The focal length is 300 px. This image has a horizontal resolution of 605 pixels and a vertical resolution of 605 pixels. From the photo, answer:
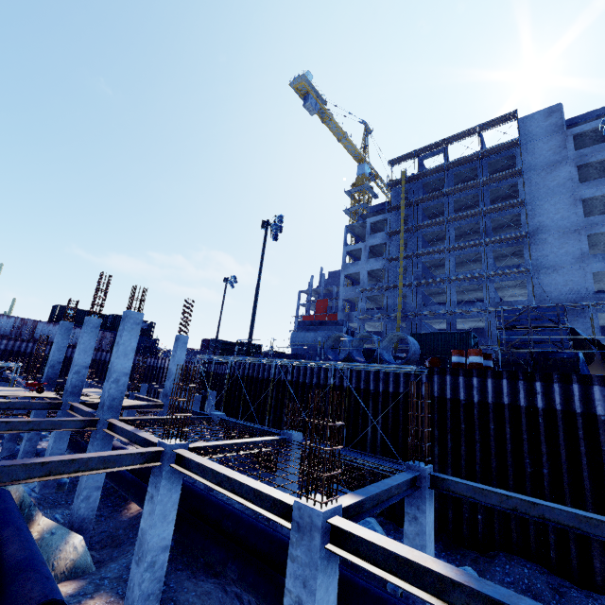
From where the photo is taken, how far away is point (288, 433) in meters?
11.8

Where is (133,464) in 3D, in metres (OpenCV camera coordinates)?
(-4.22, 4.05, 7.56)

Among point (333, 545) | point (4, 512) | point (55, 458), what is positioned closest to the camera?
point (333, 545)

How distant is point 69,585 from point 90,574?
2.07 feet

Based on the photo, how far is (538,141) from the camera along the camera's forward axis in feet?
115

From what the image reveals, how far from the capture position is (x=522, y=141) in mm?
36031

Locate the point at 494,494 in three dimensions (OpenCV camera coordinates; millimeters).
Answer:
(4837, 4837, 7605)

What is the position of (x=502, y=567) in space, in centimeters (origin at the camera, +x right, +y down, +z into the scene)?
(643, 853, 973)

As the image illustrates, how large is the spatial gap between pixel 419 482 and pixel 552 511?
2.91 m

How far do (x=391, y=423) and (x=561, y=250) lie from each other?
3013cm

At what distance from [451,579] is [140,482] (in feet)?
43.1

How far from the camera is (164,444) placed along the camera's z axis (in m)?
8.09

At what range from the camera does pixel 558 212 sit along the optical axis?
31.9 metres

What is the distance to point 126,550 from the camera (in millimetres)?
10945

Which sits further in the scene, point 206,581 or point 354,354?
point 354,354

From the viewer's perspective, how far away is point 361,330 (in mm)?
43094

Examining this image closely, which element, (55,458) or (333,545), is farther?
(55,458)

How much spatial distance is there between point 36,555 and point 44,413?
14067mm

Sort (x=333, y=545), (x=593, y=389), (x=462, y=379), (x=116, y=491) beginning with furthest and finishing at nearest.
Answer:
(x=116, y=491)
(x=462, y=379)
(x=593, y=389)
(x=333, y=545)

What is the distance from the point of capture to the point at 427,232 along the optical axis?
40.6 meters

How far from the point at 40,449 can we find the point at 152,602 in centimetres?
1837

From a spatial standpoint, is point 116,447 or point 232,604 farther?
point 116,447

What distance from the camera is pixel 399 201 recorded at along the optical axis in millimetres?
44719
